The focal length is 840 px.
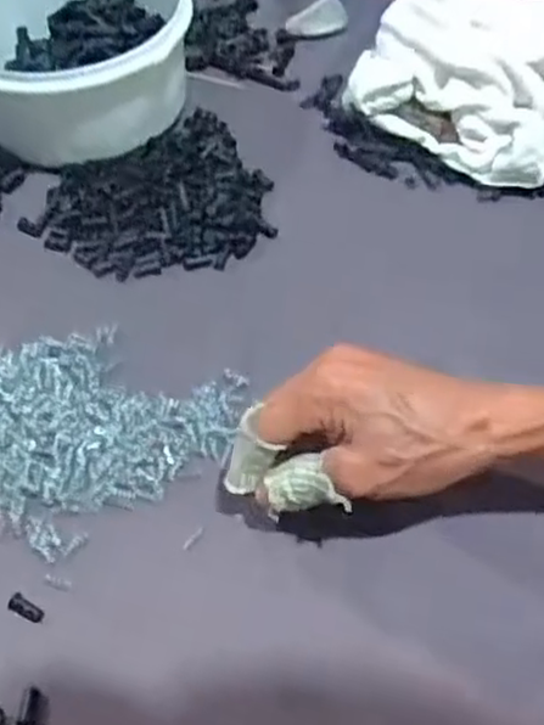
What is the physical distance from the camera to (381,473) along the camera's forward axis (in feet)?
1.149

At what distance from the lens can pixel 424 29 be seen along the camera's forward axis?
1.869 feet

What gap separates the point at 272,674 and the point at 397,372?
0.489 feet

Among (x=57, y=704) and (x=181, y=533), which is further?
(x=181, y=533)

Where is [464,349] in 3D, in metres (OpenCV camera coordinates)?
(0.168, -0.010, 0.747)

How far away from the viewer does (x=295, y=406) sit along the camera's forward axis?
36.0 cm

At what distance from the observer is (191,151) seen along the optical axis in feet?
1.872

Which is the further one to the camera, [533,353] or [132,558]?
[533,353]

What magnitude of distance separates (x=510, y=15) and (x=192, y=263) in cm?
26.7

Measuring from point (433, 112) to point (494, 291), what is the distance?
0.187 meters

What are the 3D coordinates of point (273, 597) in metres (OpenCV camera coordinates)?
(0.001, 0.112, 0.391)

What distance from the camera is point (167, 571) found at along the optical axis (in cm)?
39.8

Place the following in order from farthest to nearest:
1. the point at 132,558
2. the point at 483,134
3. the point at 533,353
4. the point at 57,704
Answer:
1. the point at 533,353
2. the point at 483,134
3. the point at 132,558
4. the point at 57,704

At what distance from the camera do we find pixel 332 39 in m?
0.683

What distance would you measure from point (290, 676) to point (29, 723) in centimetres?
11.7

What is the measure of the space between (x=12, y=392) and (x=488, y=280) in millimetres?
407

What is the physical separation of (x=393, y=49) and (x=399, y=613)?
14.73 inches

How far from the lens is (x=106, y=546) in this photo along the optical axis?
403 mm

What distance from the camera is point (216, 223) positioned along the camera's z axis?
0.531 m

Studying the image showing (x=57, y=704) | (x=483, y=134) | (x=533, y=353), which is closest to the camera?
(x=57, y=704)

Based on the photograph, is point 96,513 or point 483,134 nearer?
point 96,513

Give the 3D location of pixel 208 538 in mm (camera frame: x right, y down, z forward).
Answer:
(-31, 87, 408)

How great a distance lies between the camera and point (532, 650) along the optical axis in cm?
37.3
